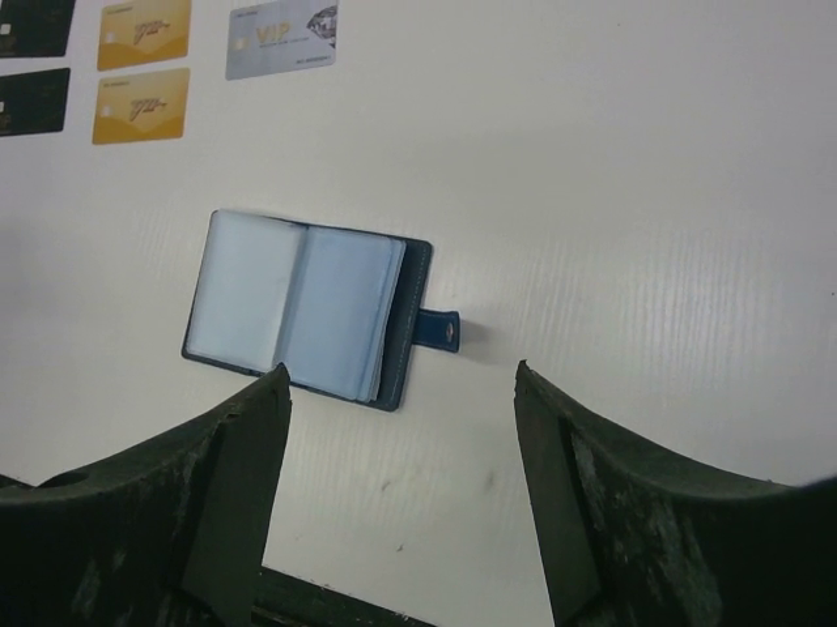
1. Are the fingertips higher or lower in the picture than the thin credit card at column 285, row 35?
lower
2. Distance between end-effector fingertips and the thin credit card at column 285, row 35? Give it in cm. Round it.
31
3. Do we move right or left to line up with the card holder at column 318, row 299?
left
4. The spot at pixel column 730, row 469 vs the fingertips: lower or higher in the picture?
lower
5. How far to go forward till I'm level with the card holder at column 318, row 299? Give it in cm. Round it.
13
